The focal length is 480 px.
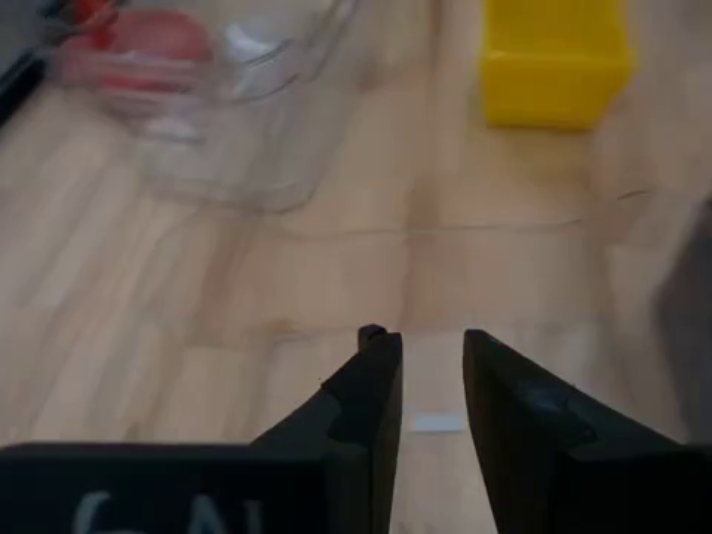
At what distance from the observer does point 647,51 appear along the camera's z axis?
490 millimetres

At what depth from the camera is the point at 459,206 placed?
0.376m

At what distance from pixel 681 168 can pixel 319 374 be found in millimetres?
346

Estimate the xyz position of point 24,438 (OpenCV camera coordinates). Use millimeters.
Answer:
(-193, 100, 294)

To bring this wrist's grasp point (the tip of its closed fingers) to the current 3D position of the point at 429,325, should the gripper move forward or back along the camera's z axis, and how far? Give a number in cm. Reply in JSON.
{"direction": "forward", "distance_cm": 20.9}

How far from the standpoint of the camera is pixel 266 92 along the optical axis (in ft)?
1.588

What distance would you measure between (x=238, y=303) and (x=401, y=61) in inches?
12.54

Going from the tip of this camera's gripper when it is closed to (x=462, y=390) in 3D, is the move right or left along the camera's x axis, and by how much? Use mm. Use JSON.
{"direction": "right", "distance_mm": 46}

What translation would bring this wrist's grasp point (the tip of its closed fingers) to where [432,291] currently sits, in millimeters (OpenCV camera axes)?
(34, -3, 224)

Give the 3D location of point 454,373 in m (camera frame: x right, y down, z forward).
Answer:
(0.062, 0.066, 0.296)

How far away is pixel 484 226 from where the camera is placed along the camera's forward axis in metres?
0.363

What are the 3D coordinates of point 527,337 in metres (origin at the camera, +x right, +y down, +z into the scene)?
(0.113, 0.046, 0.306)

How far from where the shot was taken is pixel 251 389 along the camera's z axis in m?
0.300

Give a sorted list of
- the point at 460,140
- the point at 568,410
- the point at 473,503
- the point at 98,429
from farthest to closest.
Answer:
1. the point at 460,140
2. the point at 98,429
3. the point at 473,503
4. the point at 568,410

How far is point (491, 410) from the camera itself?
84 millimetres

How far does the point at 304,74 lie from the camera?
0.498 metres

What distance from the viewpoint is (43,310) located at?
34.7cm

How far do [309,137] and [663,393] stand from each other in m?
0.341

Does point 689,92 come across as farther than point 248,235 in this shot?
Yes

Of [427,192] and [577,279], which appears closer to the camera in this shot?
[577,279]

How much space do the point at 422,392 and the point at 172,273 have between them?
198 mm

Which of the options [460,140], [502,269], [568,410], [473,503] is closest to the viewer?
[568,410]

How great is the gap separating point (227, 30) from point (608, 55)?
41.4cm

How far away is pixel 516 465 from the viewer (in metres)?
0.073

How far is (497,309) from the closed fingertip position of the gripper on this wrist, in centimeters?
22.6

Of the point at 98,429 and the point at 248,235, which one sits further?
the point at 248,235

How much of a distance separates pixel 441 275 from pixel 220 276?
0.158m
